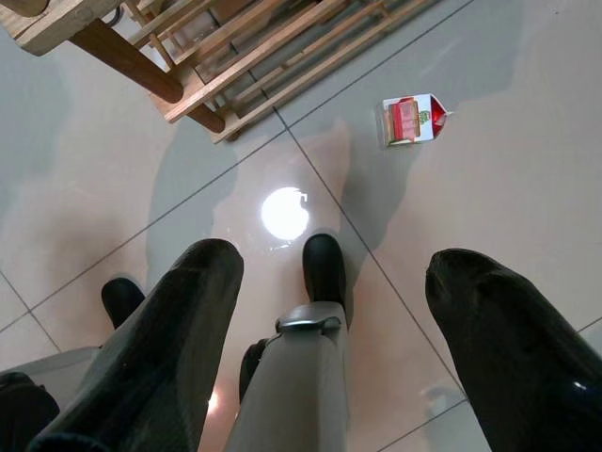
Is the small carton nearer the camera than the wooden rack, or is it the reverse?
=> The wooden rack.
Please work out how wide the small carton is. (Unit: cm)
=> 6.8 cm.
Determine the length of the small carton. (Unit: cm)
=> 10.6 cm.
